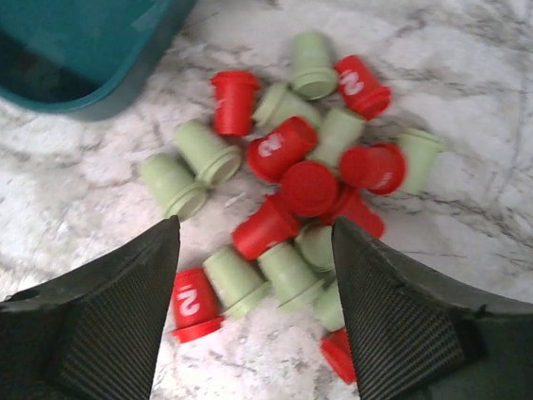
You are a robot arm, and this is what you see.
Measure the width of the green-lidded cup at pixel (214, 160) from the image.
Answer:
1.1 inches
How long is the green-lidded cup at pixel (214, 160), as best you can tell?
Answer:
1.9 inches
